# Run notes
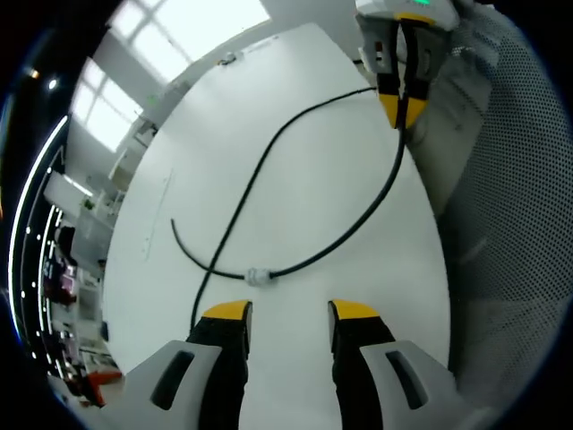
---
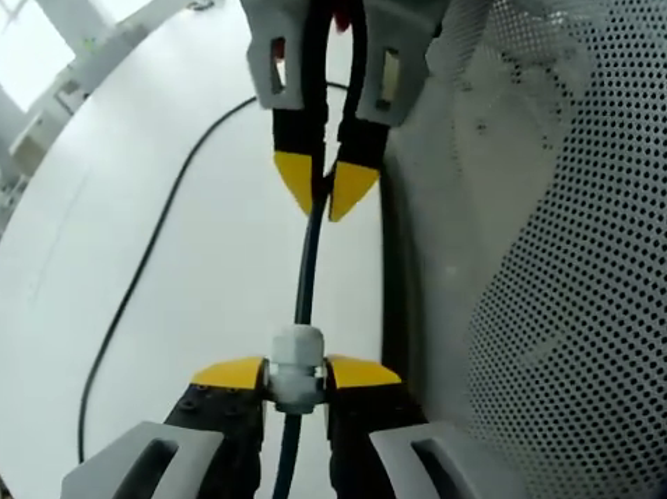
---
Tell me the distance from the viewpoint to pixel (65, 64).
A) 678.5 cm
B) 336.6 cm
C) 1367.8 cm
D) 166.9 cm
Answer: D
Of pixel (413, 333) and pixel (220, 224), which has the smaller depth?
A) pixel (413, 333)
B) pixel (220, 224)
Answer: A
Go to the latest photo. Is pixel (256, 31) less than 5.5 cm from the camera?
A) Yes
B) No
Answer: B
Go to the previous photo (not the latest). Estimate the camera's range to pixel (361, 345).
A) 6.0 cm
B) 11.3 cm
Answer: A
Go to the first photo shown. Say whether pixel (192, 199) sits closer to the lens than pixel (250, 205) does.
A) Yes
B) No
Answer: B
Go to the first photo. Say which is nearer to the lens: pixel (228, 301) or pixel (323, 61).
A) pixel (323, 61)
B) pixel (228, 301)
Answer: B
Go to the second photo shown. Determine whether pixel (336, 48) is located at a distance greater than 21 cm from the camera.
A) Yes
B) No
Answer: A
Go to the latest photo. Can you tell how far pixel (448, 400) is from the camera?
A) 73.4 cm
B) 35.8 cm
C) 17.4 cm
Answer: C
